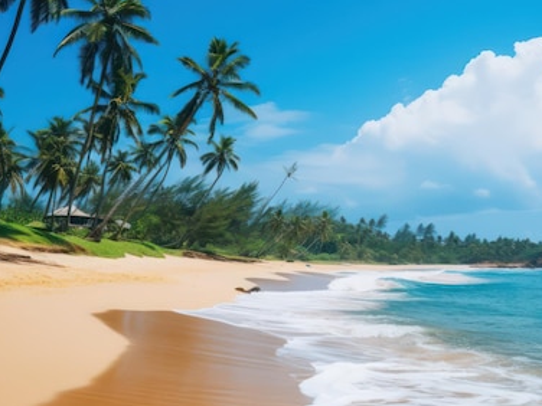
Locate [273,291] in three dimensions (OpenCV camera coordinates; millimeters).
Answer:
(160, 4051, 20479)

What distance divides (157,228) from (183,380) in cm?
4977

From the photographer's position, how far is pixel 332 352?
7507mm

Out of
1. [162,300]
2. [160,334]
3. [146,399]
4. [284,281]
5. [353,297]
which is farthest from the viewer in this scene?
[284,281]

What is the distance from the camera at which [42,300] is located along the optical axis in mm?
9710

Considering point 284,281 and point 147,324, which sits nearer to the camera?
point 147,324

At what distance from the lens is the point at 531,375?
636 centimetres

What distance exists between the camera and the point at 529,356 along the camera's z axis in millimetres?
7904

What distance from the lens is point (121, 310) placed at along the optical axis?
33.4ft

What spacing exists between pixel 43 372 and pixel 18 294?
19.8 ft

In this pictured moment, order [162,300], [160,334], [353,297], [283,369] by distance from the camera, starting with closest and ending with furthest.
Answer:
1. [283,369]
2. [160,334]
3. [162,300]
4. [353,297]

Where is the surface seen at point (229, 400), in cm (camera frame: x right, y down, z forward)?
(-40, 201, 457)

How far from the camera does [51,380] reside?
4676 millimetres

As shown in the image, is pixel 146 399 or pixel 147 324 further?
pixel 147 324

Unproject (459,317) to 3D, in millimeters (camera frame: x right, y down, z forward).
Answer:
(6129, 3739, 14015)

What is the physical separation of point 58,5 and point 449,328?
23017 mm

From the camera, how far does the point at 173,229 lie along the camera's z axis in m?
53.7

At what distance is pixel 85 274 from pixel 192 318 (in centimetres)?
791

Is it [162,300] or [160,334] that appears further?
[162,300]

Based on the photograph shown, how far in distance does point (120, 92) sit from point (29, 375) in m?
31.2

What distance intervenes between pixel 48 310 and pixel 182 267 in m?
21.2

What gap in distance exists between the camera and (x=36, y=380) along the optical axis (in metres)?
4.60

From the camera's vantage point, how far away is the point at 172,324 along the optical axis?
8.95 metres
